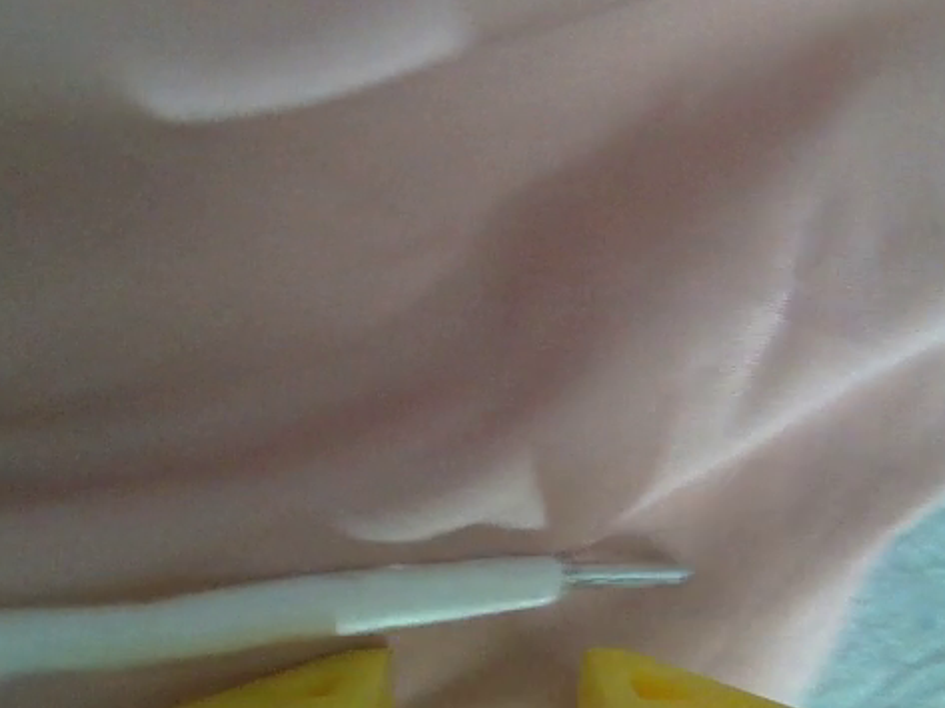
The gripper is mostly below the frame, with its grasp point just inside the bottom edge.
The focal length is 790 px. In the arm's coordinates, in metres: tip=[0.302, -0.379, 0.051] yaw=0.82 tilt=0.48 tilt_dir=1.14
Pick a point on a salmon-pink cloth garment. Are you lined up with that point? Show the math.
Salmon-pink cloth garment: at (266, 247)
Spot straight below the gripper: (428, 619)
Offset right in the picture ≈ -0.015 m
Offset up in the picture ≈ 0.050 m
Picture right, in the arm's axes = (cos(yaw), sin(yaw)) = (cos(0.82), sin(0.82)) = (0.682, 0.731)
Picture up, in the arm's axes = (-sin(yaw), cos(yaw)) = (-0.731, 0.682)
Move = offset right · picture right + offset up · picture up = -0.015 · (0.682, 0.731) + 0.050 · (-0.731, 0.682) = (-0.047, 0.023) m
Goal = tip + move = (0.302, -0.379) + (-0.047, 0.023) = (0.255, -0.356) m
Length of the move = √((-0.047)² + 0.023²) = 0.052 m
Lined up (within 0.02 m)? 0.052 ≥ 0.02, so no
